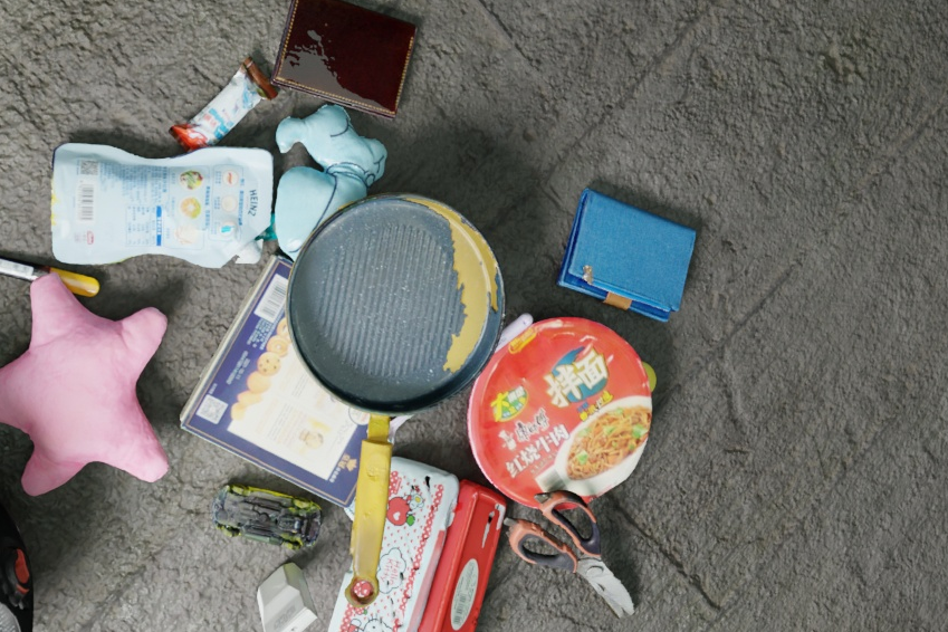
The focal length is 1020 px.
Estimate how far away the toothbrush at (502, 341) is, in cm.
96.3
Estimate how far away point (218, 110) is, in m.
0.92
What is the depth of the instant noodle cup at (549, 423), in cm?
102.7
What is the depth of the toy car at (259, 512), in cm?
97.5
